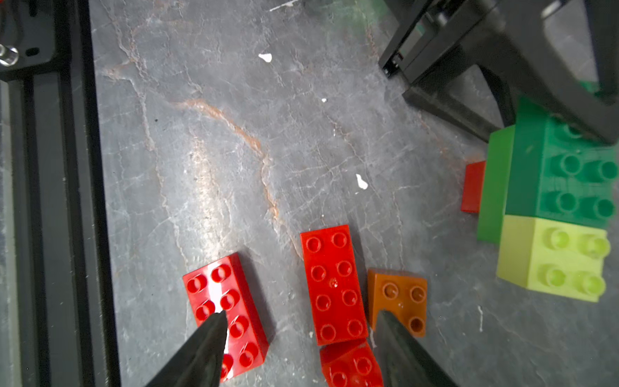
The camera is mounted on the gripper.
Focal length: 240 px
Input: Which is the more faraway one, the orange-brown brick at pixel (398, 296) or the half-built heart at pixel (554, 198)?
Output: orange-brown brick
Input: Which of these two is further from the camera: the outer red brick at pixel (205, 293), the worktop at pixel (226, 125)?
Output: worktop
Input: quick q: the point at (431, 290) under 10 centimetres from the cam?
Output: Nope.
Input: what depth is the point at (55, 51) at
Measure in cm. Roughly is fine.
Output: 17
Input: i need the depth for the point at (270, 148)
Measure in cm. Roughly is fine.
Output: 17
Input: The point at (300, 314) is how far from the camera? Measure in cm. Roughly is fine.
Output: 16
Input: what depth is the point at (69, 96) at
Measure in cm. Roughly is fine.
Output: 18
